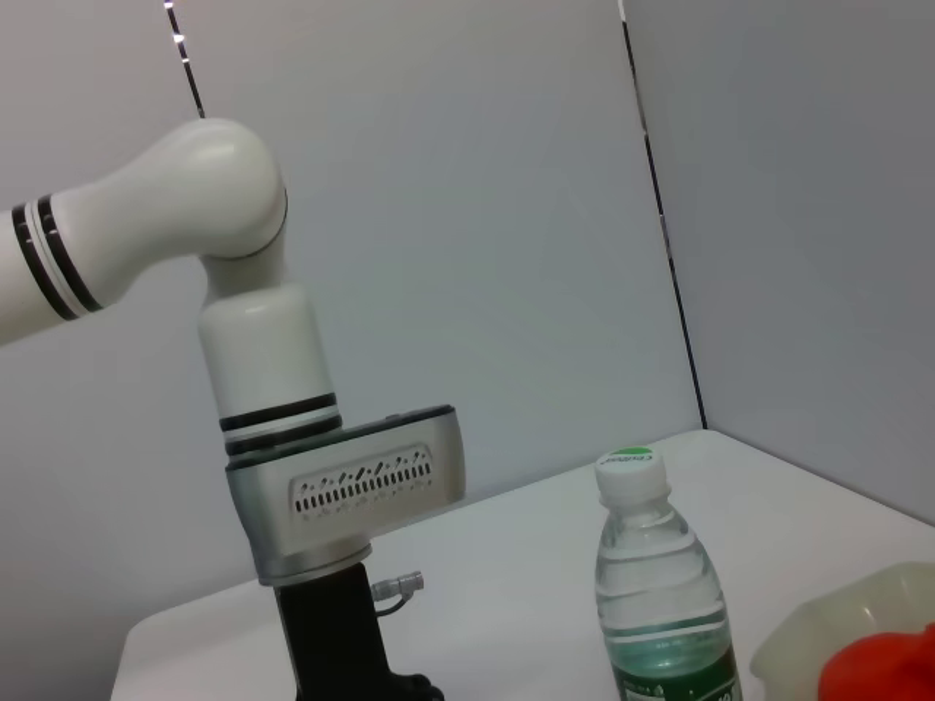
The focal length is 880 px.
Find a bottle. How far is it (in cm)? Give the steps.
Position in the image: (656, 599)
Opposite edges: (595, 590), (713, 569)
Apparent size = √((713 − 595)² + (590 − 569)²) = 120 px
Physical size ≈ 5.7 cm
Depth = focal length × physical size / apparent size = 880 × 5.7 / 120 = 41.8 cm
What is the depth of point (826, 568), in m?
0.616
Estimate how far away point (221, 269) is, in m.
0.421
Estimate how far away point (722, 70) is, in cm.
70.5
